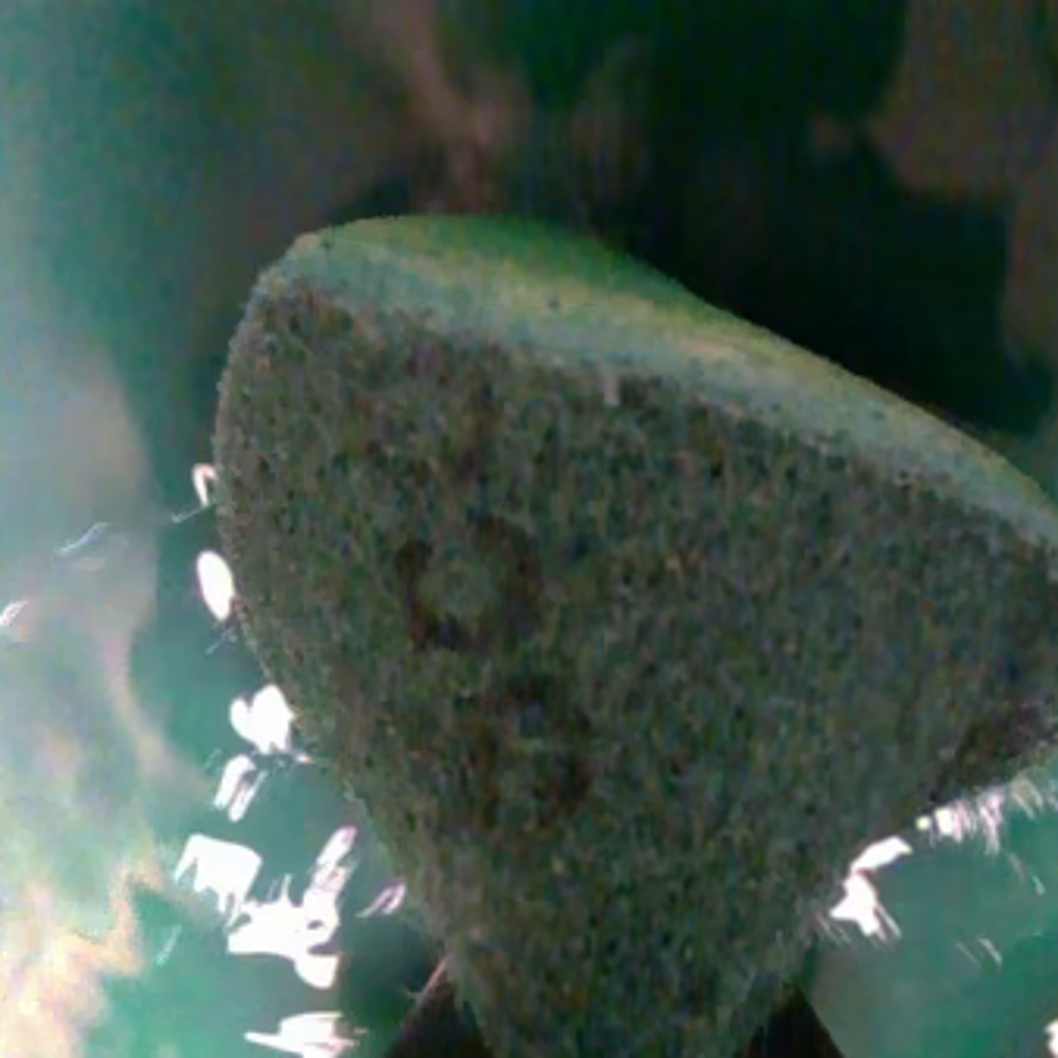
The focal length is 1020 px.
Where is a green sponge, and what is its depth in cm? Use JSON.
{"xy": [605, 627], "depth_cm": 5.9}
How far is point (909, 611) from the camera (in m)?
0.062
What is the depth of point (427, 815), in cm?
6.5
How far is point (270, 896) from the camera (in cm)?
10.6
